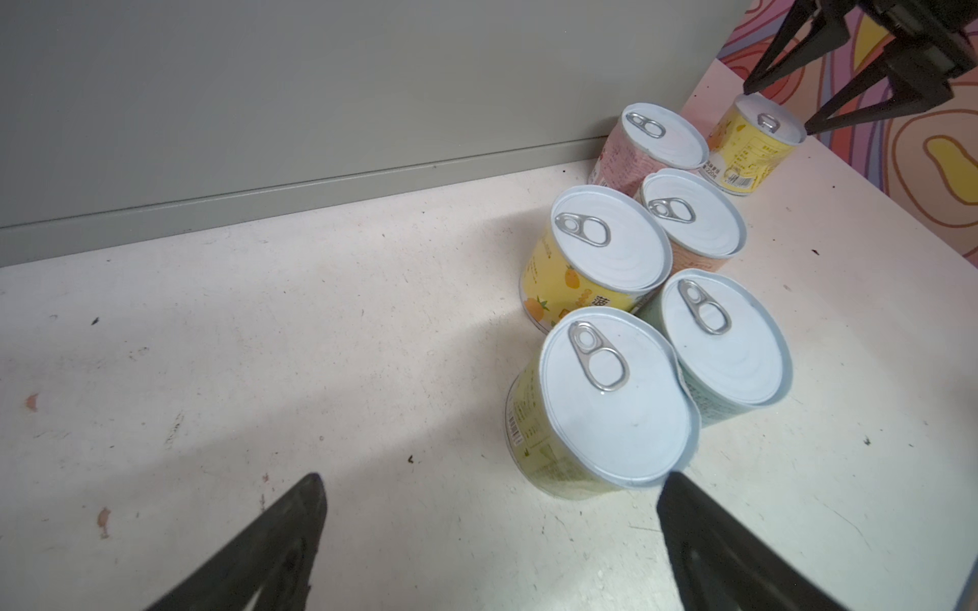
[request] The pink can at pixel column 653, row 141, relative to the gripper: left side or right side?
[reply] Right.
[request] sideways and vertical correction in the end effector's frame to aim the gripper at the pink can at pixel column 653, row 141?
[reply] Right by 5.1 in / up by 2.8 in.
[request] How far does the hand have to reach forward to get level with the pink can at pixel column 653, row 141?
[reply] 8.9 in.
